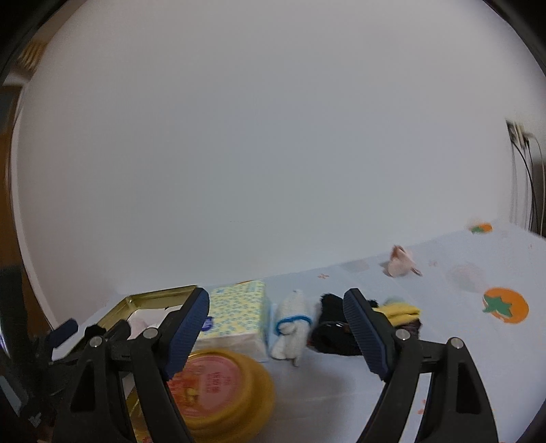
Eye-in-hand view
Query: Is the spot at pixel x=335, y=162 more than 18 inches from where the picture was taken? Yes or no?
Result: No
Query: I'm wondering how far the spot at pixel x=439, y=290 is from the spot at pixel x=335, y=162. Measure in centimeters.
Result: Approx. 26.7 centimeters
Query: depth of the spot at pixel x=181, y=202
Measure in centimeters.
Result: Approx. 38.0 centimeters
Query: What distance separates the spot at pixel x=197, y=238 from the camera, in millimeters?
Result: Approx. 401 millimeters
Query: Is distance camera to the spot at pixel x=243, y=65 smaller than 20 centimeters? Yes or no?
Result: No
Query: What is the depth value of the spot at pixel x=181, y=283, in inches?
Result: Approx. 17.2 inches
